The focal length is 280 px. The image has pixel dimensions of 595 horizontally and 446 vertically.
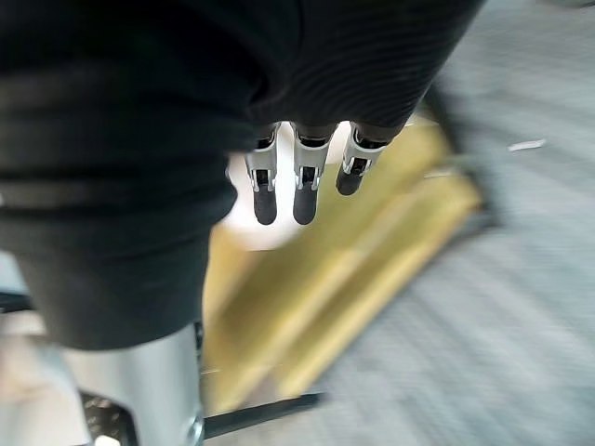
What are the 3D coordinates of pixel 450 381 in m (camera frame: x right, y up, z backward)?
(0.296, -0.273, -0.516)

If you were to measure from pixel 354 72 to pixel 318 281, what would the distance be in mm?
381

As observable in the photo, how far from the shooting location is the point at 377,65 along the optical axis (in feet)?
0.196

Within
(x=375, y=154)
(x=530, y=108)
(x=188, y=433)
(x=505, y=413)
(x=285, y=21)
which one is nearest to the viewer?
(x=285, y=21)

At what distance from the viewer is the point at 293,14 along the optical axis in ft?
0.152

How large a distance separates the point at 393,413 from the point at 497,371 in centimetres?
21.5

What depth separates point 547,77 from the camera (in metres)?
0.525

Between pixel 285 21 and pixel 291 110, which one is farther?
pixel 291 110

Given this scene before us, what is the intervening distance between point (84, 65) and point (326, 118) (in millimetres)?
56

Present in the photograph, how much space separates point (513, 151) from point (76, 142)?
2.266 ft

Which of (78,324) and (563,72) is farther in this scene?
(563,72)

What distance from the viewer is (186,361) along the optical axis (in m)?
0.064

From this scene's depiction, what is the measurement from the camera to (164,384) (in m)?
0.061

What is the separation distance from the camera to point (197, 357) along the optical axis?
0.069 m

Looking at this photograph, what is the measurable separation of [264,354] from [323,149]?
424 millimetres

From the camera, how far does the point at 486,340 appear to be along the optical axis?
49.5 centimetres

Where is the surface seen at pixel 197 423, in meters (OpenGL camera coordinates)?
(-0.024, -0.049, -0.073)

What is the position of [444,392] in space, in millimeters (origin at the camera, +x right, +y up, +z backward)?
(287, -294, -517)

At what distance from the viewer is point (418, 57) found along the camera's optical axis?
0.194 ft

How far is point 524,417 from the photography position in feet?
1.424

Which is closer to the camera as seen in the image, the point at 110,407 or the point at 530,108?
the point at 110,407

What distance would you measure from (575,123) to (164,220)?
70.0 centimetres

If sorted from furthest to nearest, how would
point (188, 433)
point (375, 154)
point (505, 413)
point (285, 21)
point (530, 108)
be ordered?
point (530, 108), point (505, 413), point (375, 154), point (188, 433), point (285, 21)
